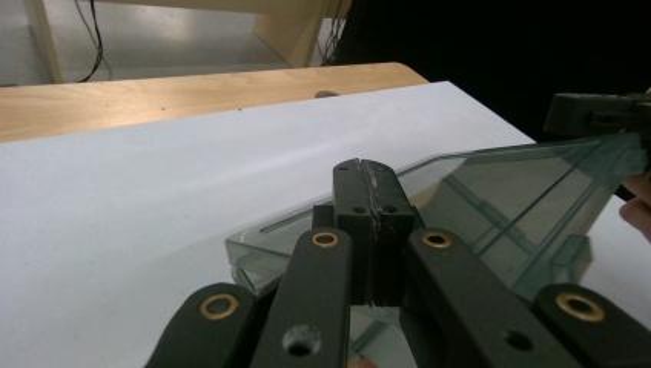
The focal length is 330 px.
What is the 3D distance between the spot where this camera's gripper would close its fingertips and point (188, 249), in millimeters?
139

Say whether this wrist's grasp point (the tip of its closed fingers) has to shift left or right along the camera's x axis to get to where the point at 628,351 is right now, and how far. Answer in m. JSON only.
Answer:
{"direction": "right", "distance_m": 0.032}

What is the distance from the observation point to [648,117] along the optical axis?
194 mm

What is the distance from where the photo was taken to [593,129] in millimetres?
200

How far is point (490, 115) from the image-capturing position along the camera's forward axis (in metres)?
0.509

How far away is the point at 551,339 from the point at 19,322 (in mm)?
212

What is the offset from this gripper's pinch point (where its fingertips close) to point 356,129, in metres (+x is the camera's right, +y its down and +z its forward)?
(0.026, -0.066, 0.256)

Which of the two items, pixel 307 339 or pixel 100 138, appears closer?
pixel 307 339

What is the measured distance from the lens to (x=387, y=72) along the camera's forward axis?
569mm

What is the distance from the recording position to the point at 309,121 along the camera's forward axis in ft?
1.152

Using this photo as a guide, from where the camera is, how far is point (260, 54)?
1986 mm

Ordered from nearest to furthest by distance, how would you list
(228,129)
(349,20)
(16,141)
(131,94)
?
(16,141)
(228,129)
(131,94)
(349,20)

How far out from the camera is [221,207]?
9.37 inches

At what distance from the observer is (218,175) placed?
0.259 metres

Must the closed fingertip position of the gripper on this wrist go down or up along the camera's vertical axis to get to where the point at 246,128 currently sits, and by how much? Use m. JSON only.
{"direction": "up", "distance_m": 0.058}

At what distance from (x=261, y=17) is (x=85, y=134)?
6.884ft

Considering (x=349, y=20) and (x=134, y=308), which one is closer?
(x=134, y=308)

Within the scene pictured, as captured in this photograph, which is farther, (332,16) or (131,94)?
(332,16)

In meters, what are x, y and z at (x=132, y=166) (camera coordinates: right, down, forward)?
(-0.139, -0.012, 0.241)

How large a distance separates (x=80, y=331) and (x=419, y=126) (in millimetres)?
380

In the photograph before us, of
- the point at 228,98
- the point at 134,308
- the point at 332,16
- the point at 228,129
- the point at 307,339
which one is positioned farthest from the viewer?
the point at 332,16

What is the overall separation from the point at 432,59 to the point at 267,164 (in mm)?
1018

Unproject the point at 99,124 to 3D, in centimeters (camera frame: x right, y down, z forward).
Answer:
(-19.6, -5.1, 28.7)

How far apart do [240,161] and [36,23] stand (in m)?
1.455

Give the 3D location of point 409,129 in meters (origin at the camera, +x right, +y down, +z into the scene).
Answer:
(0.103, -0.065, 0.403)

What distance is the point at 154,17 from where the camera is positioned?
6.374 ft

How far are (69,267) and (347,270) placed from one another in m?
0.186
